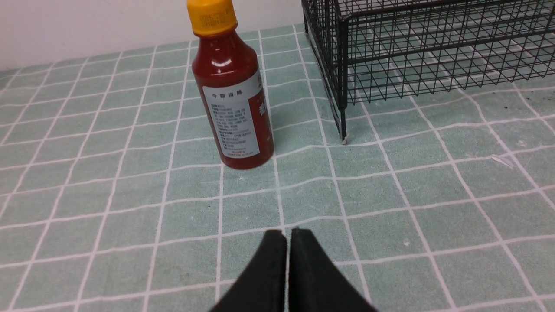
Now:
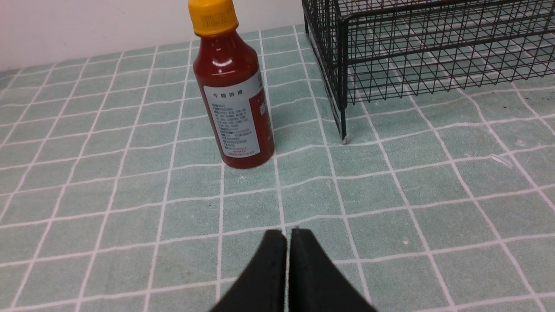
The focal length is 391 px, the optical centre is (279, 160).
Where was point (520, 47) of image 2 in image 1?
[521, 47]
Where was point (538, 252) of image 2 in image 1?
[540, 254]
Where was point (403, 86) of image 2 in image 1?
[403, 86]
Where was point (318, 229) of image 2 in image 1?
[318, 231]
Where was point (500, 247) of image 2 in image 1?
[501, 248]
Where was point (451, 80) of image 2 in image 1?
[451, 80]
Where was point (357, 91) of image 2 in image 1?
[357, 91]
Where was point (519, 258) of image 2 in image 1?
[521, 260]
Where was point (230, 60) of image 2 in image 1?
[230, 60]
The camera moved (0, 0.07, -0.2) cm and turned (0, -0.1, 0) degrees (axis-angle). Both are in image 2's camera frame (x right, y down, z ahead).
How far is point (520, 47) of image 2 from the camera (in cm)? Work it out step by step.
Same point in image 1: (521, 47)
Lens distortion: small
With the camera's turn undone = (521, 47) rotated by (0, 0.1, 0) degrees = (522, 47)
Disparity in x = 522 - 520 = 2 px, too small to triangulate
Estimated depth ≈ 43.7 cm
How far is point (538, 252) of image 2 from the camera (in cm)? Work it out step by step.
Same point in image 1: (540, 254)
Lens distortion: small
With the camera's turn undone = (540, 254) rotated by (0, 0.1, 0) degrees = (541, 254)
Disparity in x = 541 - 538 = 3 px, too small to triangulate
Estimated depth ≈ 25.3 cm
